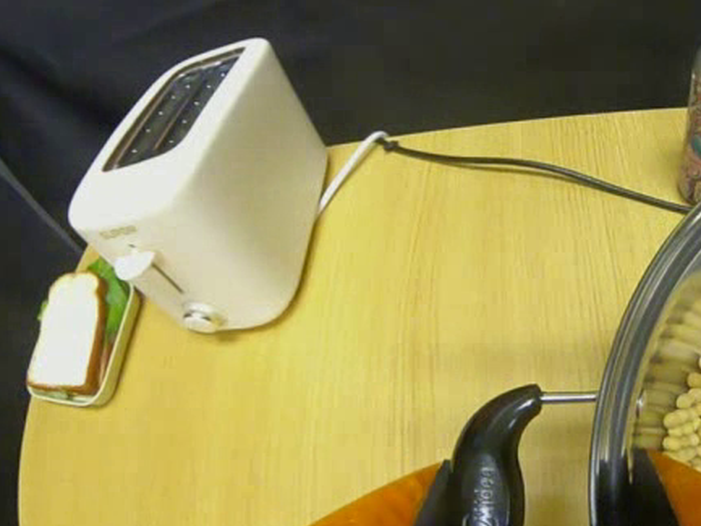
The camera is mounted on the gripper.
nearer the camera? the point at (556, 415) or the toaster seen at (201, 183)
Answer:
point at (556, 415)
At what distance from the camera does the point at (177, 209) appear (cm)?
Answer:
32.2
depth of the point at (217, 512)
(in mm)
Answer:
330
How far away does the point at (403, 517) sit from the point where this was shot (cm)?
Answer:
11.7
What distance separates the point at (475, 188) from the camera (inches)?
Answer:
17.0
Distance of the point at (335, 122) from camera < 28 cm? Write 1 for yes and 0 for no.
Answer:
0
